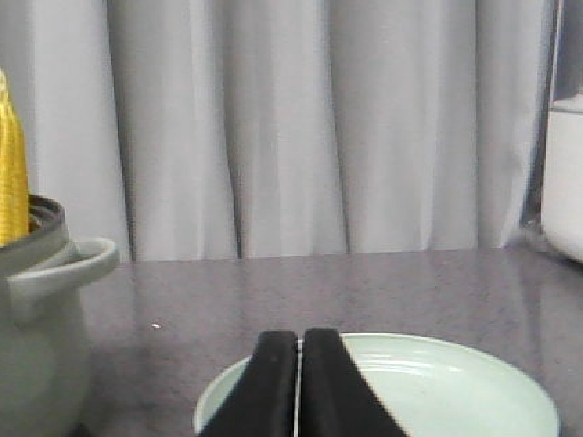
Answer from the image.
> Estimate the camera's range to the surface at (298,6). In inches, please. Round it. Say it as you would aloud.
twenty-nine inches
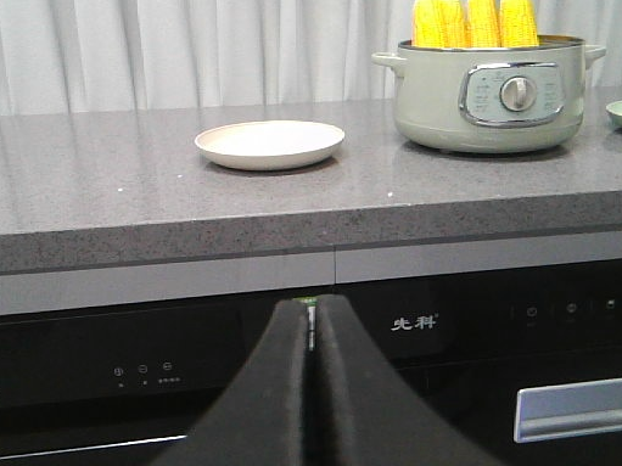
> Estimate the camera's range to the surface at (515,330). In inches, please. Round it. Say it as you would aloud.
twenty-seven inches
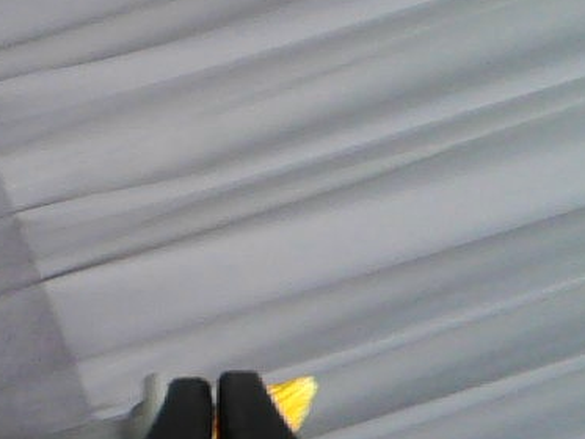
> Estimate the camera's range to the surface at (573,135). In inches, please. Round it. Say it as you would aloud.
thirty-six inches
